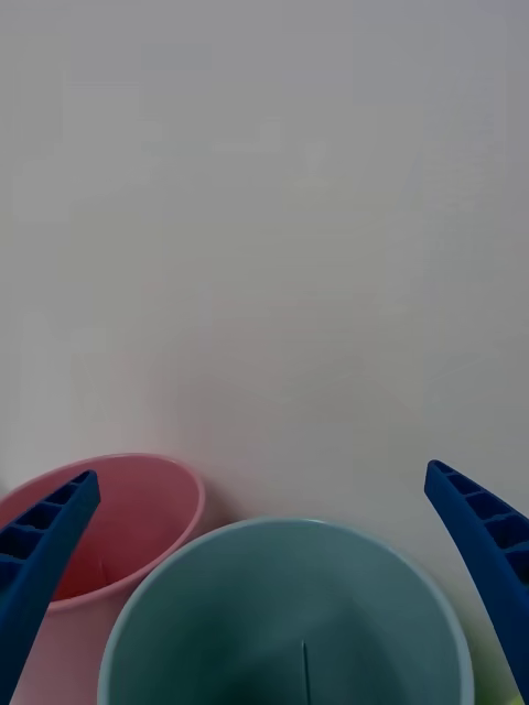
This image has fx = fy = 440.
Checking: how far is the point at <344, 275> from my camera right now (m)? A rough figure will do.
~0.24 m
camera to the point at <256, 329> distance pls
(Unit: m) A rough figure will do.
~0.29 m
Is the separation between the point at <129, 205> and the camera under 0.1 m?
No
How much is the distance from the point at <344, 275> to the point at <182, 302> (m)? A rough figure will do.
~0.14 m
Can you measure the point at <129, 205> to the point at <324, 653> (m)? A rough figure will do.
~0.34 m
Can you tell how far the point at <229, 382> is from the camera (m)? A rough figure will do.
~0.32 m
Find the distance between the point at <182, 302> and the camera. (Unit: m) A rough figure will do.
~0.32 m
